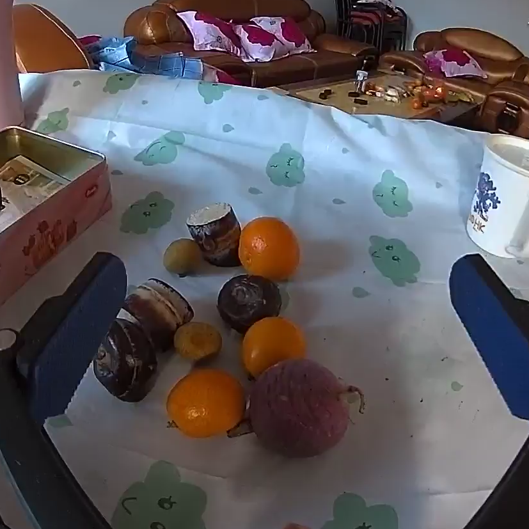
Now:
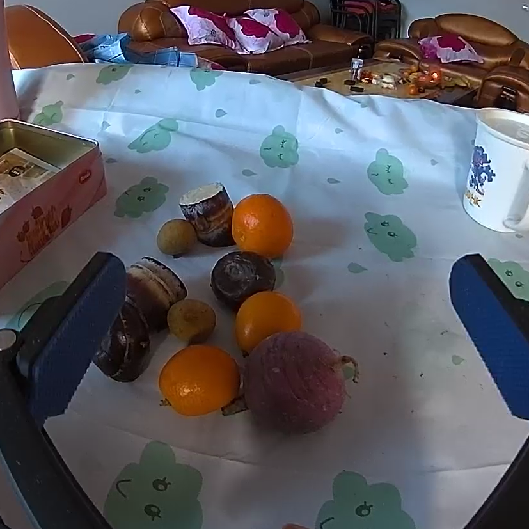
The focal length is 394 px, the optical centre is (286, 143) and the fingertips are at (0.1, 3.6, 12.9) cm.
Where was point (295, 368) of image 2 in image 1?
[301, 397]
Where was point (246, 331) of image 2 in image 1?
[252, 355]
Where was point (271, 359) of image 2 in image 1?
[278, 387]
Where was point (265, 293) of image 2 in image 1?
[271, 318]
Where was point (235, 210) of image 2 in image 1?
[242, 232]
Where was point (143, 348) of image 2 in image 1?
[150, 371]
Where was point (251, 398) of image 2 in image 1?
[257, 422]
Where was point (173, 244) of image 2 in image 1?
[179, 263]
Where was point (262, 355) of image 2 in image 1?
[269, 383]
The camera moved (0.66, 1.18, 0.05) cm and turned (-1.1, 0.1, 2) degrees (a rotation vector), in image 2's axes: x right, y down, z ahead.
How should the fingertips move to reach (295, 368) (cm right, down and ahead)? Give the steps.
Same point in image 1: (301, 397)
Lens distortion: too large to triangulate
Depth by eye ≈ 14.6 cm
Right of the camera ≈ 0.4 cm
Down from the camera ≈ 9.5 cm
Offset = (right, down, depth) - fingertips = (0.4, 9.5, 14.6) - (0.1, 3.6, 12.9) = (0.3, 5.9, 1.7) cm
Would closing now pinch that exact spot? no
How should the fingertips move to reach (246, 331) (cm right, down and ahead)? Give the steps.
Same point in image 1: (252, 355)
Lens distortion: too large to triangulate
Depth by eye ≈ 19.3 cm
Right of the camera ≈ -2.2 cm
Down from the camera ≈ 10.1 cm
Offset = (right, down, depth) - fingertips = (-2.2, 10.1, 19.3) - (0.1, 3.6, 12.9) = (-2.3, 6.5, 6.4) cm
Would closing now pinch that exact spot? no
